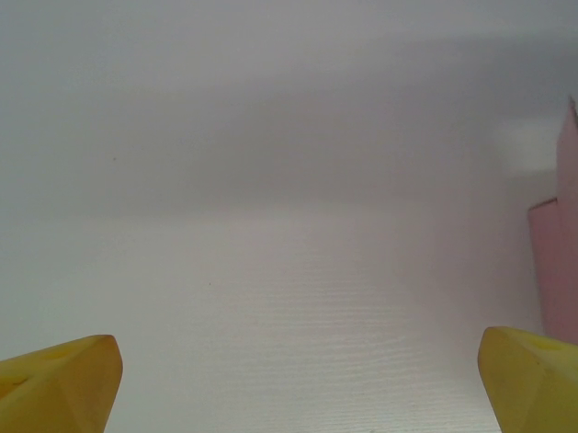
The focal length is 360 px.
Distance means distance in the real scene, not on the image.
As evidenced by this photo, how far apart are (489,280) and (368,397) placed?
0.393 feet

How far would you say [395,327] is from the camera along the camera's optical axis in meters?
0.255

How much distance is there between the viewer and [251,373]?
25.0 centimetres

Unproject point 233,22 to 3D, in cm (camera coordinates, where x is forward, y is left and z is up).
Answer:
(30.7, 4.7, 16.6)

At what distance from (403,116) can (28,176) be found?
304mm

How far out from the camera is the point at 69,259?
0.269m

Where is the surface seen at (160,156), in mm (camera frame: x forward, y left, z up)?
(284, 102, 47)

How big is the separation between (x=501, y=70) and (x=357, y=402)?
0.920 ft

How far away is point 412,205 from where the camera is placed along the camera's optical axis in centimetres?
27.2

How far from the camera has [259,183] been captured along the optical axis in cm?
27.8

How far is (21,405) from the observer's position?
6.3 cm

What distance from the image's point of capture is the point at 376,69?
0.295m

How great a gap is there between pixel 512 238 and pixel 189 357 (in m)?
0.250

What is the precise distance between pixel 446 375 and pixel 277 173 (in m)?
0.188

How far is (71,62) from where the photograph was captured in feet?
0.992

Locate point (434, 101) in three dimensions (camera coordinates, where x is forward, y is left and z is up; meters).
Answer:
(0.288, -0.116, 0.092)

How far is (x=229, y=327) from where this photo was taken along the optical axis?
0.257 metres

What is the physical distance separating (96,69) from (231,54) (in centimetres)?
11.4

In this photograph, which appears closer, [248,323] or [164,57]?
[248,323]

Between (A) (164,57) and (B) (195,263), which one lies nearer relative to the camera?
(B) (195,263)
